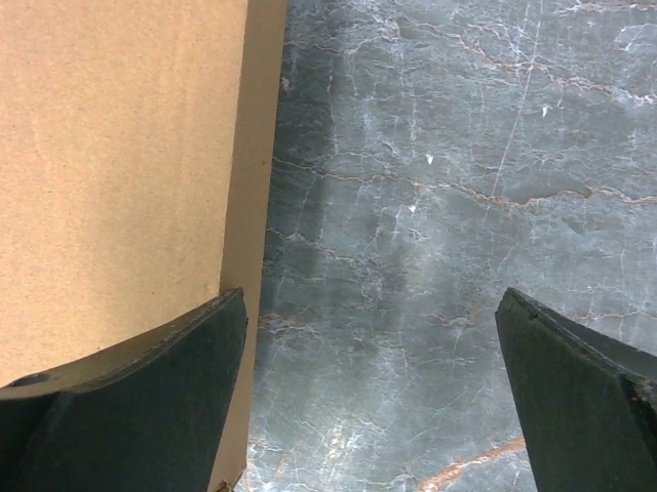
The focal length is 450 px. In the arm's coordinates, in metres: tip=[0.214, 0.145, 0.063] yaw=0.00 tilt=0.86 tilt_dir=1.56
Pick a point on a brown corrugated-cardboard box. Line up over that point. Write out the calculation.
Brown corrugated-cardboard box: pixel (109, 97)
Going straight down, the gripper lands at: (369, 279)
Error right in the picture ≈ -0.088 m
Error up in the picture ≈ 0.068 m
Picture right, in the arm's axes = (cos(yaw), sin(yaw)) = (cos(0.00), sin(0.00)) = (1.000, 0.000)
Picture up, in the arm's axes = (-sin(yaw), cos(yaw)) = (0.000, 1.000)
Move = error right · picture right + error up · picture up = -0.088 · (1.000, 0.000) + 0.068 · (0.000, 1.000) = (-0.088, 0.068) m
Goal = tip + move = (0.214, 0.145) + (-0.088, 0.068) = (0.126, 0.213) m
Distance to move = √((-0.088)² + 0.068²) = 0.111 m
Lined up to begin with (within 0.02 m)? 0.111 ≥ 0.02, so no
